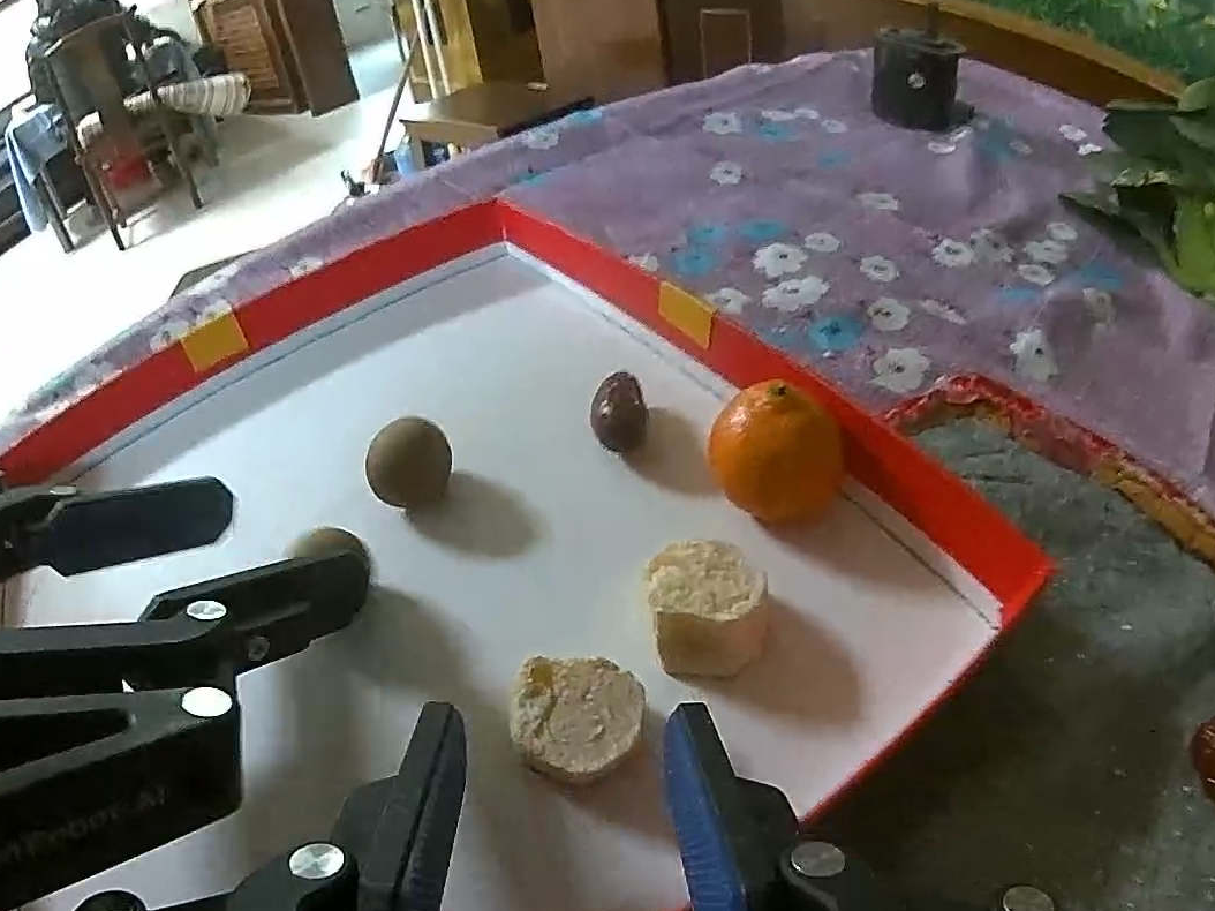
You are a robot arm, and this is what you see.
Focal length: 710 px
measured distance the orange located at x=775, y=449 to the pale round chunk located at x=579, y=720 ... 78 mm
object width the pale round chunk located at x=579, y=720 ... 27 mm
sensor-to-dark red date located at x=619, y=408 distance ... 193 mm
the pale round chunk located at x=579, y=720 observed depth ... 136 mm
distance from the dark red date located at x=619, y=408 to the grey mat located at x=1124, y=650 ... 153 mm
